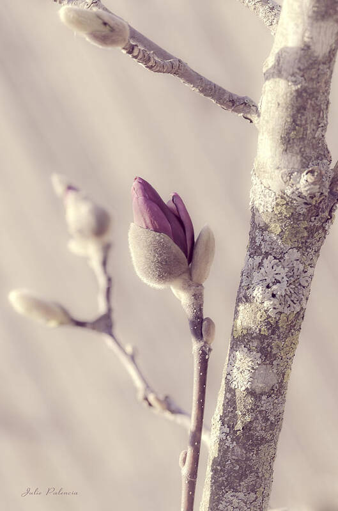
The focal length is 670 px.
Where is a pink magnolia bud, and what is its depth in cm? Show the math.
Pixel: (163, 215)
Edge pixels: (132, 186), (193, 245)
Span in the image = √((193 - 132)² + (245 - 186)²) = 85 px
Real span ≈ 3.2 cm
Distance = focal length · real span / span in the image = 670 · 3.2 / 85 = 25.2 cm
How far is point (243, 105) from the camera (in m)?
0.272
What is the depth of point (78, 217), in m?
0.247
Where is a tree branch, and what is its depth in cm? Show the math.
Pixel: (128, 350)
Edge pixels: (89, 260), (206, 442)
Span in the image = √((206 - 89)² + (442 - 260)²) = 216 px
Real span ≈ 8.9 cm
Distance = focal length · real span / span in the image = 670 · 8.9 / 216 = 27.6 cm
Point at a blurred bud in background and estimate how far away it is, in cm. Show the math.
Pixel: (82, 217)
Edge pixels: (58, 174), (96, 247)
Span in the image = √((96 - 58)² + (247 - 174)²) = 82 px
Real span ≈ 3.1 cm
Distance = focal length · real span / span in the image = 670 · 3.1 / 82 = 25.3 cm
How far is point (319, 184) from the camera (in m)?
0.235
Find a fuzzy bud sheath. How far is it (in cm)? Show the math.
Pixel: (96, 26)
Edge pixels: (59, 12), (128, 38)
Span in the image = √((128 - 59)² + (38 - 12)²) = 74 px
Real span ≈ 2.4 cm
Distance = focal length · real span / span in the image = 670 · 2.4 / 74 = 21.7 cm
